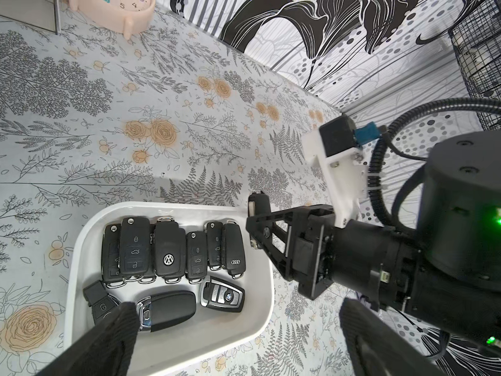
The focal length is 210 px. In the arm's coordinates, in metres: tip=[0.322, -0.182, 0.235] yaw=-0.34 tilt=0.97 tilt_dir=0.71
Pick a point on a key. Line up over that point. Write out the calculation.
Key: pixel (135, 237)
Going straight down, the gripper lands at: (132, 282)
Error right in the picture ≈ -0.008 m
Error up in the picture ≈ 0.049 m
Picture right, in the arm's axes = (cos(yaw), sin(yaw)) = (cos(-0.34), sin(-0.34)) = (0.943, -0.333)
Picture up, in the arm's axes = (-sin(yaw), cos(yaw)) = (0.333, 0.943)
Move = error right * picture right + error up * picture up = -0.008 * (0.943, -0.333) + 0.049 * (0.333, 0.943) = (0.009, 0.049) m
Target = tip + move = (0.322, -0.182) + (0.009, 0.049) = (0.331, -0.133) m
Distance to move = sqrt(0.009^2 + 0.049^2) = 0.050 m
Already lined up (within 0.02 m)? 0.050 >= 0.02, so no
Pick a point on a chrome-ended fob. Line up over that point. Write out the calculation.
Chrome-ended fob: pixel (222, 295)
Going straight down, the gripper lands at: (132, 282)
Error right in the picture ≈ 0.130 m
Error up in the picture ≈ -0.022 m
Picture right, in the arm's axes = (cos(yaw), sin(yaw)) = (cos(-0.34), sin(-0.34)) = (0.943, -0.333)
Picture up, in the arm's axes = (-sin(yaw), cos(yaw)) = (0.333, 0.943)
Move = error right * picture right + error up * picture up = 0.130 * (0.943, -0.333) + (-0.022) * (0.333, 0.943) = (0.115, -0.064) m
Target = tip + move = (0.322, -0.182) + (0.115, -0.064) = (0.437, -0.246) m
Distance to move = sqrt(0.115^2 + (-0.064)^2) = 0.132 m
Already lined up (within 0.02 m)? 0.132 >= 0.02, so no
